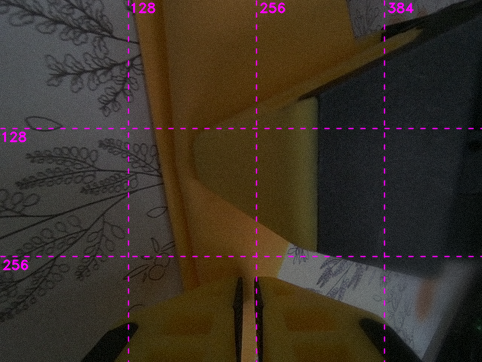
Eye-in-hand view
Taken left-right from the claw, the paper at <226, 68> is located 0.7cm to the left.
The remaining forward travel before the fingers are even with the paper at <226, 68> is 2.3cm.
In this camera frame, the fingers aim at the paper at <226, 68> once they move up.
